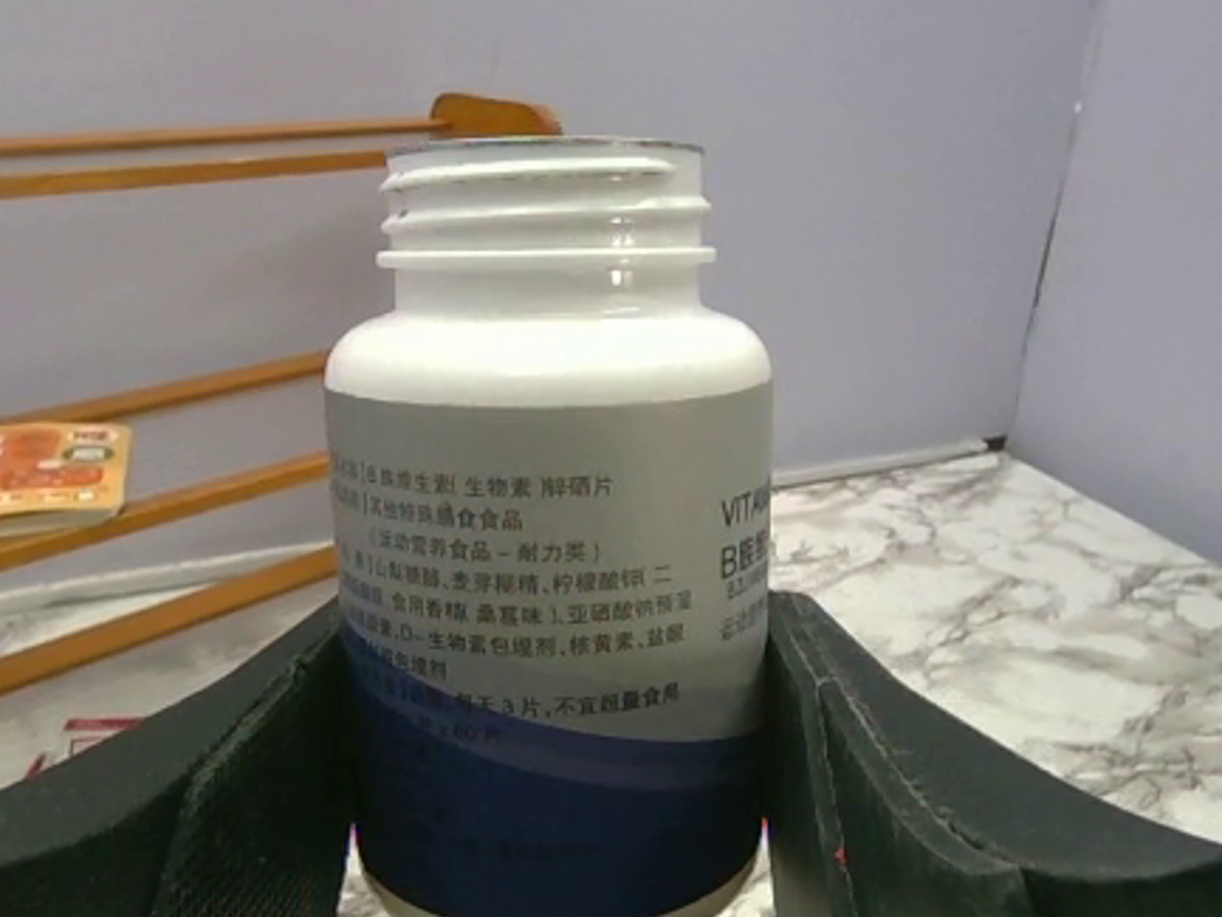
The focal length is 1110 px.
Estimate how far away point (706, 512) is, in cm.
11.2
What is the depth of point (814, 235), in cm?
87.3
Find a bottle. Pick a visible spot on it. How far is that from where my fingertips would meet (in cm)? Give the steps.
Where the fingertips would meet: pixel (566, 618), depth: about 14.9 cm
Bottle: pixel (548, 430), depth: about 10.4 cm
Forward = object depth - fingertip depth = 10.4 - 14.9 = -4.5 cm
Right of the fingertips: about 0.1 cm
Down from the fingertips: about -2.3 cm
Straight-line distance = sqrt(forward^2 + right^2 + down^2) = sqrt((-4.5)^2 + 0.1^2 + (-2.3)^2) = 5.1 cm
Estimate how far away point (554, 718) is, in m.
0.110
